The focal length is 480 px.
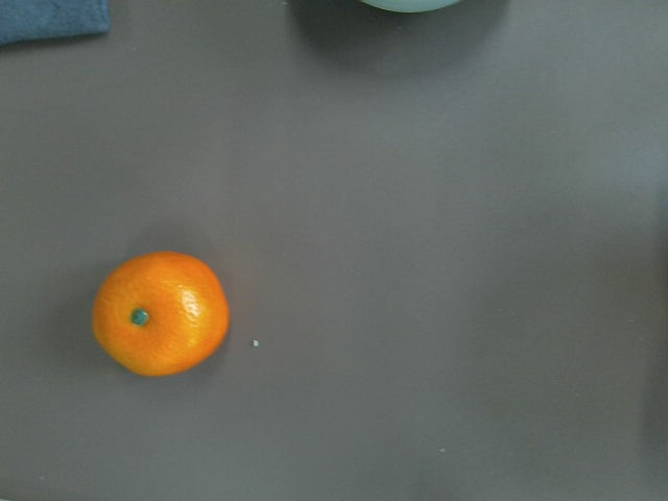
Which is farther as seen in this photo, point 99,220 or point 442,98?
point 99,220

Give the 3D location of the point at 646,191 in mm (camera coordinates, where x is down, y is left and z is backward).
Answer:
(-33, -181, -281)

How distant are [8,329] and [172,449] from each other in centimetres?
13.8

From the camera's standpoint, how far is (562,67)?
0.933 feet

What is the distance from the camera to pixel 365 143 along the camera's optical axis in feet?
0.975

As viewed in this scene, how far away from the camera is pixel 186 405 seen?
312 millimetres

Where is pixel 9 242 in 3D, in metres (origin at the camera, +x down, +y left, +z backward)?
(-0.004, 0.219, -0.323)

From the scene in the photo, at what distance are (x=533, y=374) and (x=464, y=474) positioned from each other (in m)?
0.074

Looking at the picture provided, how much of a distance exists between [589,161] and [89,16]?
323 mm

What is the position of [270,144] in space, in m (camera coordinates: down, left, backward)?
(-0.066, 0.041, -0.304)

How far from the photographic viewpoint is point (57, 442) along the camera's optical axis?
32.1 centimetres

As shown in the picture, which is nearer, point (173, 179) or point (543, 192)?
point (543, 192)

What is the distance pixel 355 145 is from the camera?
0.298m

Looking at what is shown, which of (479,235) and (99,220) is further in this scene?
(99,220)

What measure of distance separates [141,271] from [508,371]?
222mm

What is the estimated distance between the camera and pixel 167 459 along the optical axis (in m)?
0.314

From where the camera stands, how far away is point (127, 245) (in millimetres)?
314

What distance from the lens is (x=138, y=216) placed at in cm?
31.4

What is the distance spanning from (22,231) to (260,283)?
0.545 feet

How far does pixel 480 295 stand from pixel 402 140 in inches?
4.16

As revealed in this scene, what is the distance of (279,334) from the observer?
12.02 inches
